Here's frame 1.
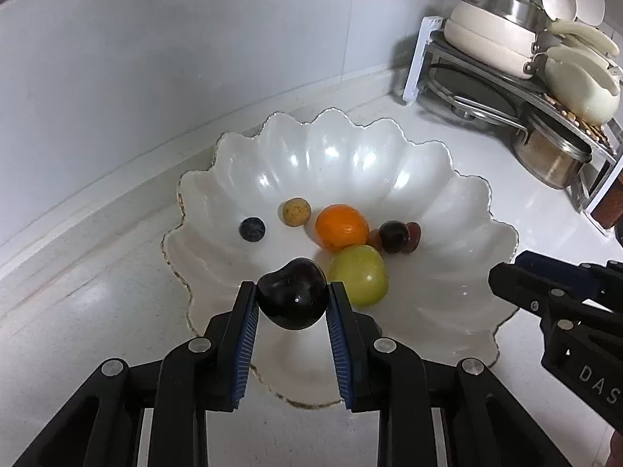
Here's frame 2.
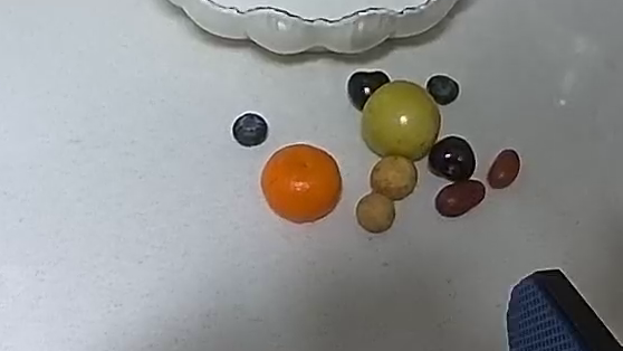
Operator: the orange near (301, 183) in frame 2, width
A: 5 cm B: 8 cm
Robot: A
